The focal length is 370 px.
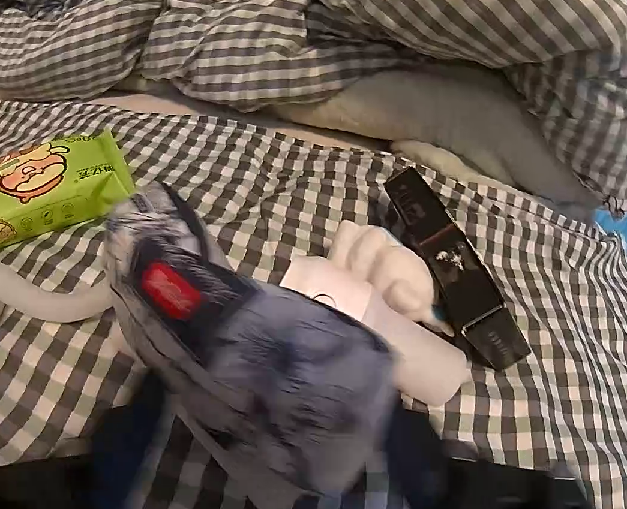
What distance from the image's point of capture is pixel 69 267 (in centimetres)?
18.2

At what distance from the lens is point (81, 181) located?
0.205 meters

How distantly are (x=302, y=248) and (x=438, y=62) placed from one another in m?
0.249

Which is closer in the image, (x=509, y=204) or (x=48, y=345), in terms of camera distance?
(x=48, y=345)

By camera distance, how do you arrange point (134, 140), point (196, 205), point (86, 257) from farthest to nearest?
point (134, 140)
point (196, 205)
point (86, 257)

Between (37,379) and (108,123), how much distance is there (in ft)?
0.870

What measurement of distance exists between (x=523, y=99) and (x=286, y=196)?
239 millimetres

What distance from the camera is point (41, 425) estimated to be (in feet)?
0.378

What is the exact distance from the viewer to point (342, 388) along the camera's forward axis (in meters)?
0.075

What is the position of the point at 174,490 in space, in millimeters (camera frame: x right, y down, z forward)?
(-52, 92, 115)

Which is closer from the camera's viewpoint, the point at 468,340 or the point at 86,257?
the point at 468,340

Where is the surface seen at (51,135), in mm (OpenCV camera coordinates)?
(-251, -124, 283)

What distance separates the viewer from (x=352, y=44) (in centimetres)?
32.7

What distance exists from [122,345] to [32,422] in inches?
2.36

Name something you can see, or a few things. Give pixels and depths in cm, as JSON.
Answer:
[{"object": "white bottle", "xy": [381, 309], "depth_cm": 16.7}, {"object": "grey patterned pouch", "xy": [254, 355], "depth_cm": 7.4}, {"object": "black box", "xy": [452, 278], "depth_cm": 17.4}]

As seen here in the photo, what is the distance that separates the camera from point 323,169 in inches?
12.07

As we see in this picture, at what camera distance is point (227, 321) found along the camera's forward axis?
0.243 ft

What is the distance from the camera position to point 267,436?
0.260 ft
